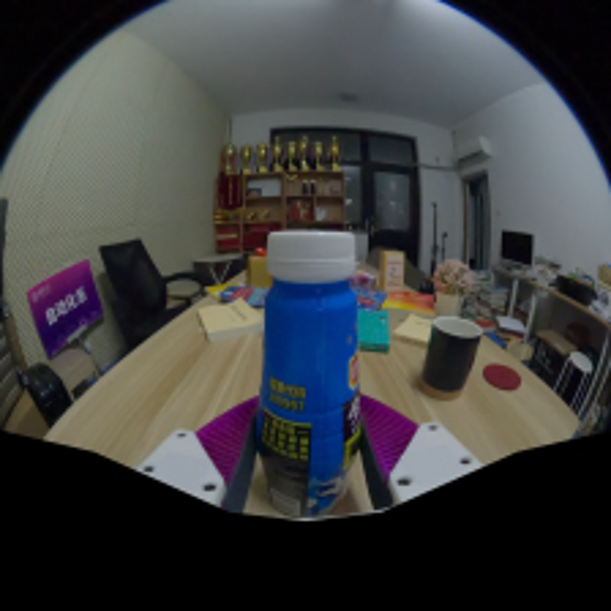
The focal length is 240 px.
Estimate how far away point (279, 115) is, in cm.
289.1
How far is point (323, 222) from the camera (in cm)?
329.9
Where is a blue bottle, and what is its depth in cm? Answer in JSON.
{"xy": [309, 383], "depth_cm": 10.3}
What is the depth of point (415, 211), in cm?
338.3
